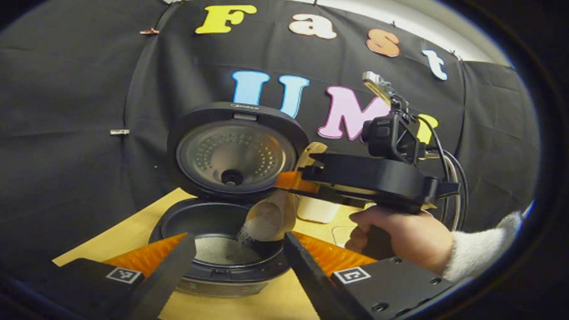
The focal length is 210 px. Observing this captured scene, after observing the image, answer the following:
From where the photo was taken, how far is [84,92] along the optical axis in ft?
1.568

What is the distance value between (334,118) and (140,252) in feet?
2.932

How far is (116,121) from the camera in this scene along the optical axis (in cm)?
73.1

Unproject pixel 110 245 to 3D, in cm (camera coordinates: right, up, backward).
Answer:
(-32.7, -20.1, -24.7)

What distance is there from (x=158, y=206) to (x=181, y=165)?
8.55 inches

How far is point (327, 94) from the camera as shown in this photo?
84.5 cm

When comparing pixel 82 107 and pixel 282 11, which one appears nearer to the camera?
pixel 82 107

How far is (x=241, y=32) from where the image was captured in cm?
73.9

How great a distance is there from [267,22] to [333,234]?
102.2 cm

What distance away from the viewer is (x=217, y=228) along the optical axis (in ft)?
1.296

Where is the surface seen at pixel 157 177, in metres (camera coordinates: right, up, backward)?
(-0.687, -0.116, -0.930)

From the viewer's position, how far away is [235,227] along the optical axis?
406 millimetres

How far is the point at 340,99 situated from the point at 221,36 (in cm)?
64.1

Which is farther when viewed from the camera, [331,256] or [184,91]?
[184,91]

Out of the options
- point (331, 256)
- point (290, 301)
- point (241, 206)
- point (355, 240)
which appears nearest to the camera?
point (331, 256)

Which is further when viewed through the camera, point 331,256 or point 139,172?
point 139,172

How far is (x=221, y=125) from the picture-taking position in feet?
0.892

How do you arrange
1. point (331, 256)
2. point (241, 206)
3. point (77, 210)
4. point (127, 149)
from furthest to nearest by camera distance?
point (127, 149) > point (77, 210) > point (241, 206) > point (331, 256)

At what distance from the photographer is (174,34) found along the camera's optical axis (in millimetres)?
707

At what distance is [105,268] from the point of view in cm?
5.1

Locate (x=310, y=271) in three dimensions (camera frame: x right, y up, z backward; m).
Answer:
(0.018, -0.068, -0.093)

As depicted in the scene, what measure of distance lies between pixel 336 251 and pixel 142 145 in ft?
3.562

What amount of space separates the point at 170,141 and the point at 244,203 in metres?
0.220
